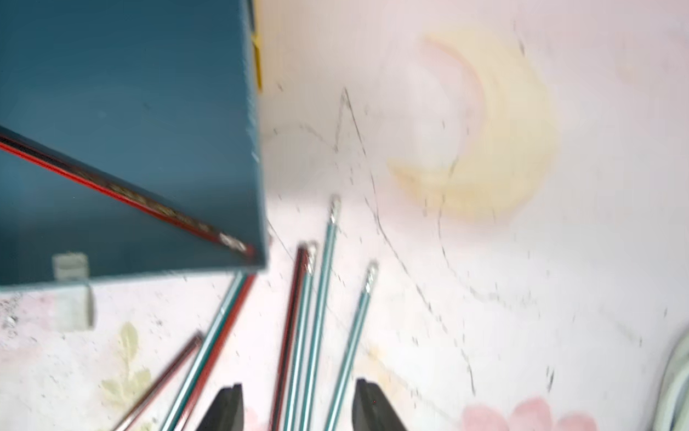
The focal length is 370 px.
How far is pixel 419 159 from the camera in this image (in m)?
0.305

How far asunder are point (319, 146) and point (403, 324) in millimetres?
141

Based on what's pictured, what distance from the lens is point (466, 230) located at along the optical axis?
11.99 inches

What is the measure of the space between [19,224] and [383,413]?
214 mm

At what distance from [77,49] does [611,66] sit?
410 millimetres

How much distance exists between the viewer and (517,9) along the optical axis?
13.17 inches

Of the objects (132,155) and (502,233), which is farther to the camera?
(502,233)

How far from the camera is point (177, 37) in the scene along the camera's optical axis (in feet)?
0.654

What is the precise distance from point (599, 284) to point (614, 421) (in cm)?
9.1

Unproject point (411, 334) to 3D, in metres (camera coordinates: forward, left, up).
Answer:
(0.288, -0.048, -0.082)

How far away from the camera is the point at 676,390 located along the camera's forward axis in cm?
30.3

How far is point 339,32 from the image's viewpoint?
305mm

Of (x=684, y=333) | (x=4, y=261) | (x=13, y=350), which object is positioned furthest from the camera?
(x=684, y=333)

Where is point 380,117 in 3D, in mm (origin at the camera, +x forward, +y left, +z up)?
(303, -27, 75)

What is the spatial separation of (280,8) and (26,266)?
0.254 metres

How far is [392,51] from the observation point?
31.1 cm

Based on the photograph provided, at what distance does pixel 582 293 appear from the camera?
314mm

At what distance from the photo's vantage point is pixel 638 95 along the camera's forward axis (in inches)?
13.51

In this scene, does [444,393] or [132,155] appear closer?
[132,155]

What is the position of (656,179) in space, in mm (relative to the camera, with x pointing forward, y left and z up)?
(337, -250, 29)

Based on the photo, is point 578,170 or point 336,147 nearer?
point 336,147

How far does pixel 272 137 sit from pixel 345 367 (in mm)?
170

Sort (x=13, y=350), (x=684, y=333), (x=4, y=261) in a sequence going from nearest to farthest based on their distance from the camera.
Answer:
(x=4, y=261) → (x=13, y=350) → (x=684, y=333)
